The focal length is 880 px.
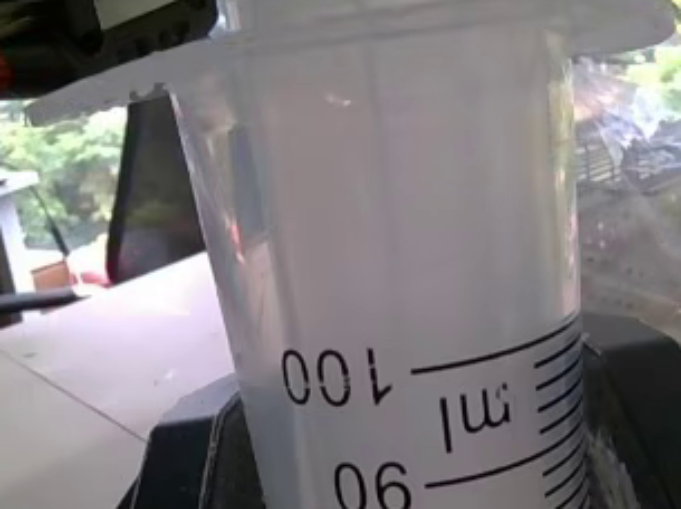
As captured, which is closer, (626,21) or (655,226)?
(626,21)

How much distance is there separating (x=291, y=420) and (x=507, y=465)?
0.02 metres

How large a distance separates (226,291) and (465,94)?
0.03m

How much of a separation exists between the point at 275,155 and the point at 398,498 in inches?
1.25

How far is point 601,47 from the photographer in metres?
0.08

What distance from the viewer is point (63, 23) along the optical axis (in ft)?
0.40

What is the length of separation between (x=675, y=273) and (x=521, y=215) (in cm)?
38.4

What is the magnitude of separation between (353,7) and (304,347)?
0.03 meters

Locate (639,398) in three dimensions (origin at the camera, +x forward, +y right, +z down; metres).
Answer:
(0.077, 0.026, 0.013)

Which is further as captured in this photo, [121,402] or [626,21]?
[121,402]

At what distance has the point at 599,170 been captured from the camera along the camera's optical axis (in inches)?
18.28

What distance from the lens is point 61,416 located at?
1.556 ft

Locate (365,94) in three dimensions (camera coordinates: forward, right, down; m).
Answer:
(0.074, 0.002, -0.013)

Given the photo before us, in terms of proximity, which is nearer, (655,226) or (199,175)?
(199,175)

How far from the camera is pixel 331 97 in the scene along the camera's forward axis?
0.07m

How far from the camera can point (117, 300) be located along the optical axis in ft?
2.16

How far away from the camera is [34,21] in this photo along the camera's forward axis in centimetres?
12.3

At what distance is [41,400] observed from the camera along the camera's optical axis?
49.5cm

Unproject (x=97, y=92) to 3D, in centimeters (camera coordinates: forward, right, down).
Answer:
(7.9, -2.1, -1.4)

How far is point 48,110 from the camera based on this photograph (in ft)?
0.27

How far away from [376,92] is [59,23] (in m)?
0.07
